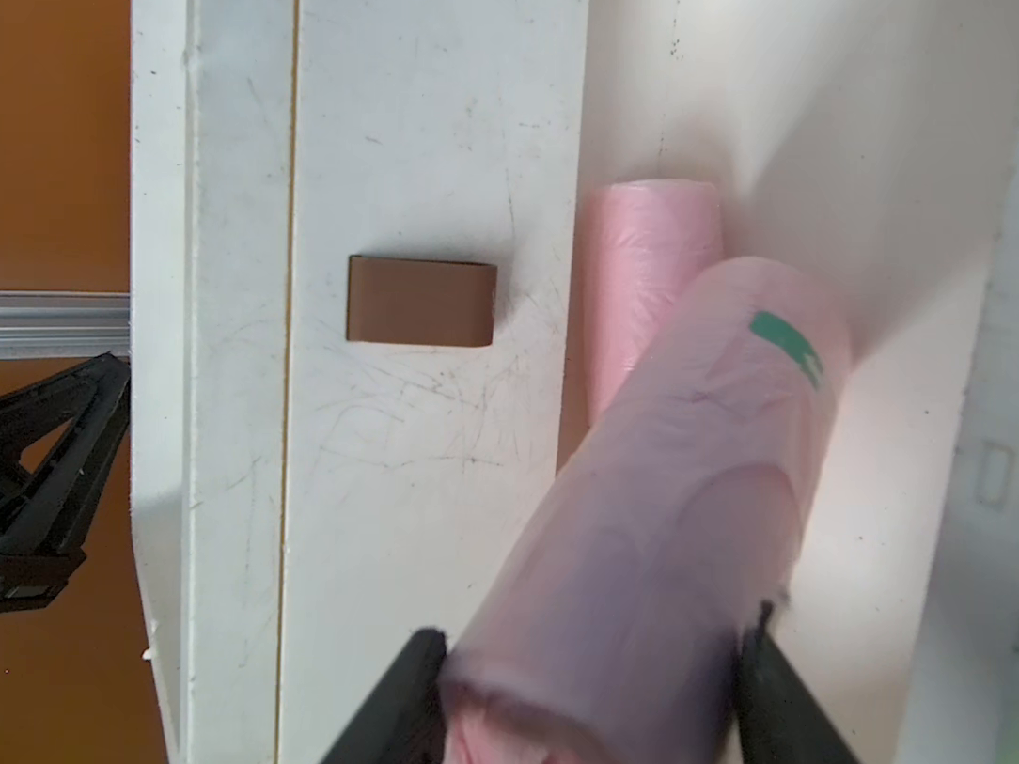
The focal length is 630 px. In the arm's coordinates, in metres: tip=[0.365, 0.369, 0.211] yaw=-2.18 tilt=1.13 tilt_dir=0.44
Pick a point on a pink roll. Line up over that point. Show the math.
Pink roll: at (658, 545)
Spot straight below the gripper: (592, 667)
Gap right in the image ≈ 0.005 m
Gap up in the image ≈ 0.017 m
Image right, in the arm's axes = (cos(yaw), sin(yaw)) = (cos(-2.18), sin(-2.18)) = (-0.572, -0.820)
Image up, in the arm's axes = (-sin(yaw), cos(yaw)) = (0.820, -0.572)
Move = gap right × image right + gap up × image up = 0.005 × (-0.572, -0.820) + 0.017 × (0.820, -0.572) = (0.011, -0.014) m
New position = tip + move = (0.365, 0.369) + (0.011, -0.014) = (0.376, 0.355) m
Distance to move = √(0.011² + (-0.014)²) = 0.018 m
Lined up already (within 0.02 m)? 0.018 < 0.02, so yes
